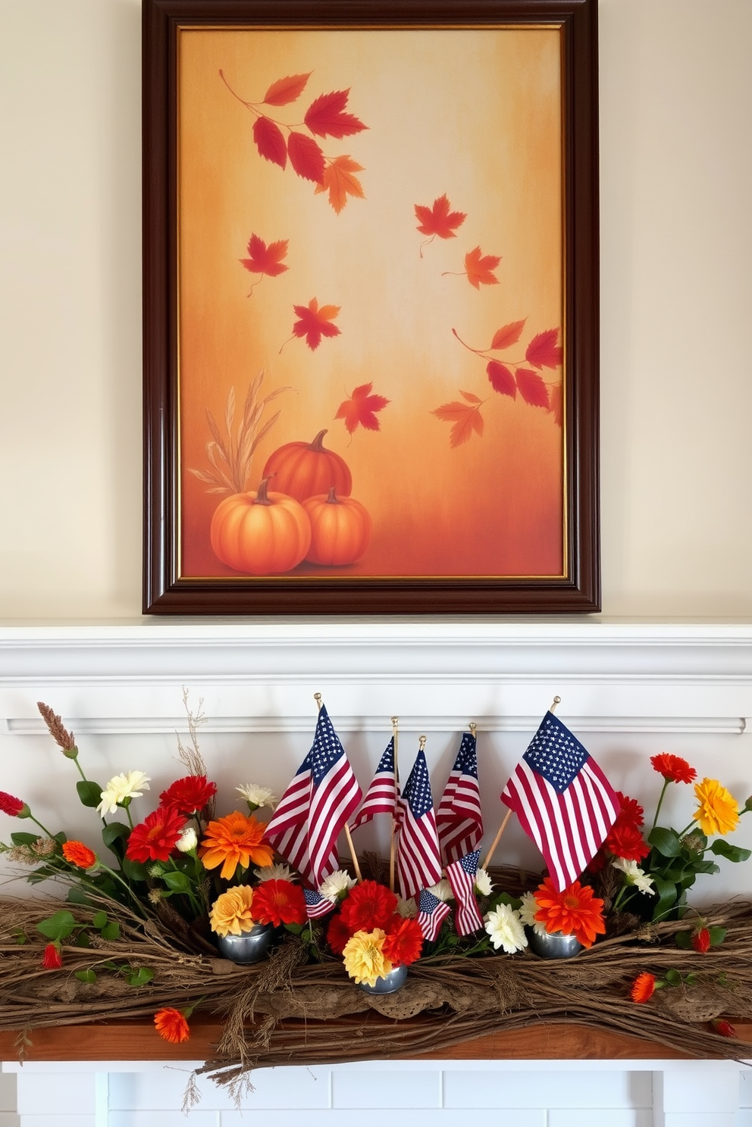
Prompt: Quick check: width of the orange chrysanthemum at (235, 844)? Roughly is fine.
Response: Roughly 3 inches.

Prompt: Quick question, how long is the american flag at (314, 806)? Roughly is fine.
Response: around 9 inches

Prompt: Between the american flag at (314, 806) and the orange chrysanthemum at (235, 844), how far is it? Roughly is fine.
Response: Looks like 5 inches.

